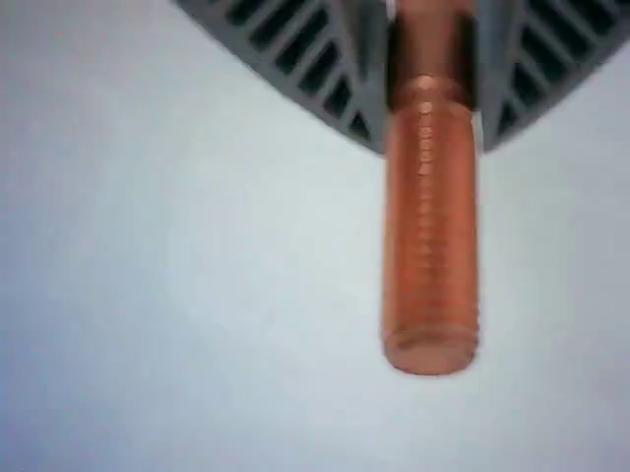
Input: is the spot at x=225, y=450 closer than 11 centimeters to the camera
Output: nope
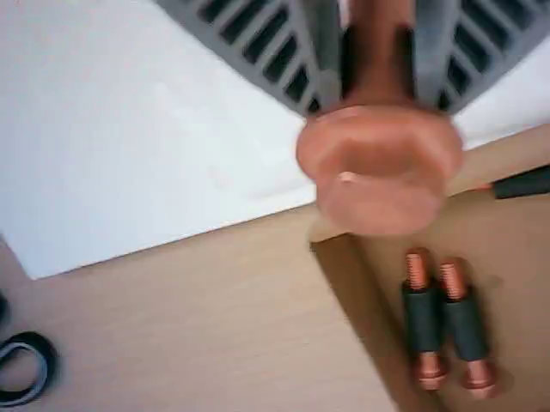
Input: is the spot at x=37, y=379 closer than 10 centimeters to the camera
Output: nope
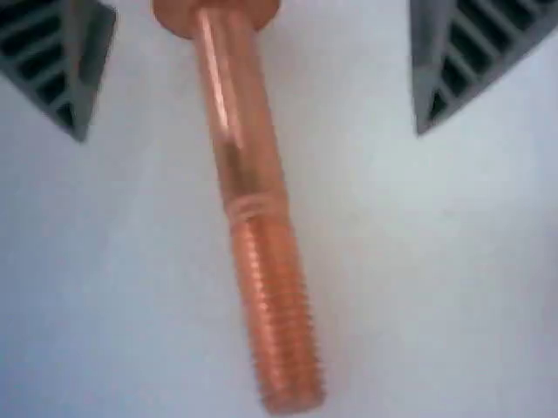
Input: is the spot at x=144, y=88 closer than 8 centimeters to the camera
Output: nope
